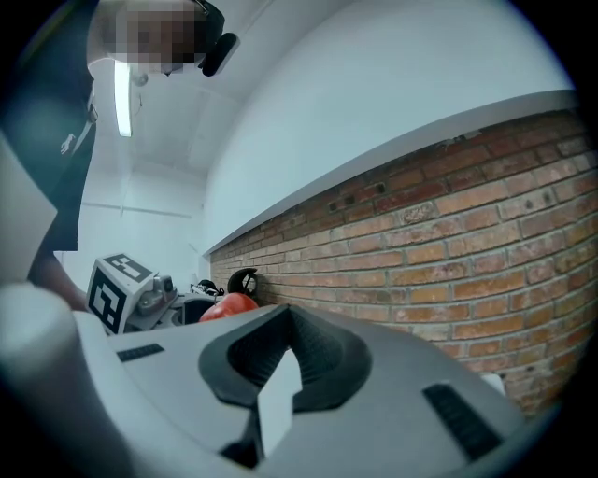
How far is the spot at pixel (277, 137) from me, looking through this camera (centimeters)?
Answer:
62.8 cm
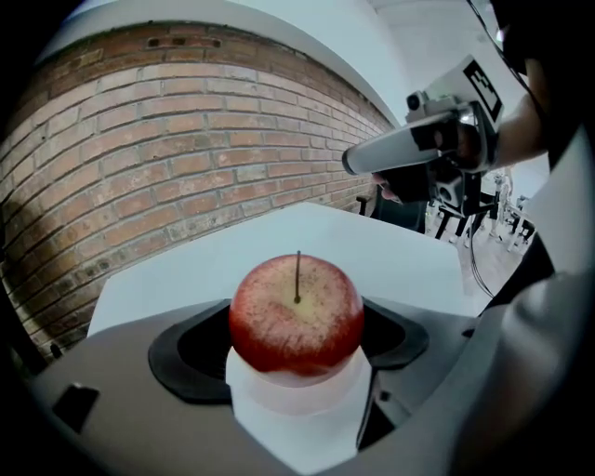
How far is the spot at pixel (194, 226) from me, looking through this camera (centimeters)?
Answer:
35.9 cm
